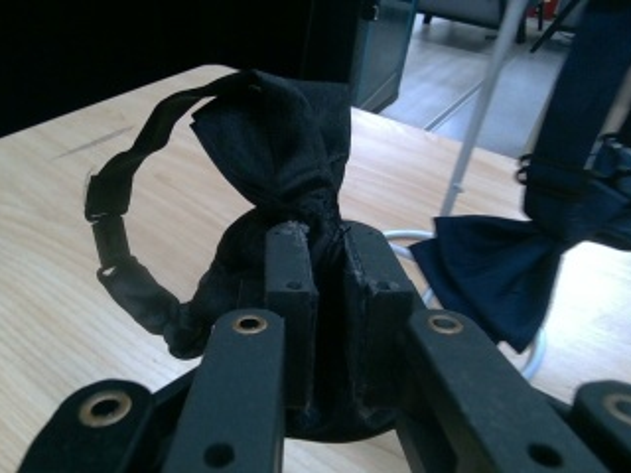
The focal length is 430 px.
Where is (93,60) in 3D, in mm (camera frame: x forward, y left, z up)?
(1078, 581, 462)

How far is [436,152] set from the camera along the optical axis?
0.435m

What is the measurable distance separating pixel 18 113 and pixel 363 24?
1041 mm

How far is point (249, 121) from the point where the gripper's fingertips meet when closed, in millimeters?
42

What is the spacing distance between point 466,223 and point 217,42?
135.9 cm

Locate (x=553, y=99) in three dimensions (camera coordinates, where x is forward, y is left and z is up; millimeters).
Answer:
(140, -75, 43)

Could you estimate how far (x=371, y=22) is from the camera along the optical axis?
4.721ft

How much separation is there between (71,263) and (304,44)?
1141 millimetres

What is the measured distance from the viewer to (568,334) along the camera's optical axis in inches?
10.73

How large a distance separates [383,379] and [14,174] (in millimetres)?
384

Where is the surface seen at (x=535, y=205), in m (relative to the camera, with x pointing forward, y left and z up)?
(0.158, -0.078, 0.011)

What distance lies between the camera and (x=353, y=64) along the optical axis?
1.467 metres

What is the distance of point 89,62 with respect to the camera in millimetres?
1070

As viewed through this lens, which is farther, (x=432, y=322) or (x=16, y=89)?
(x=16, y=89)

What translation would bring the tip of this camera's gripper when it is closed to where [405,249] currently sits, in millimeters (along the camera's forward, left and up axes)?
(198, -62, -3)

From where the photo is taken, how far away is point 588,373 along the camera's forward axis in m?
0.251

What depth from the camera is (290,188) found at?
109mm

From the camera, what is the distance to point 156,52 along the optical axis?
1244 millimetres

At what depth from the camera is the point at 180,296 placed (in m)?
0.262

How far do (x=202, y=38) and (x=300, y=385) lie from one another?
1.451 meters

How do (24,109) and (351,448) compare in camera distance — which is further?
(24,109)

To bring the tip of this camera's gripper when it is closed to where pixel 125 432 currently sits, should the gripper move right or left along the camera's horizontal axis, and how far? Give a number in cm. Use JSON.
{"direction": "left", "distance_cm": 2.5}

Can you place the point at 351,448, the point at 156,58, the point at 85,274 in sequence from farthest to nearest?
1. the point at 156,58
2. the point at 85,274
3. the point at 351,448

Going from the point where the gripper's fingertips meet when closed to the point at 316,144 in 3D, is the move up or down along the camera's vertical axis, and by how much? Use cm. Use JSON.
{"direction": "up", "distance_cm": 3.1}

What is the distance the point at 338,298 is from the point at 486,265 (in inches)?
3.46

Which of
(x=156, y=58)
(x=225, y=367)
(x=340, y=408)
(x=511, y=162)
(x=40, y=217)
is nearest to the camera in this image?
(x=225, y=367)

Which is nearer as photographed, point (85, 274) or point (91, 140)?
point (85, 274)
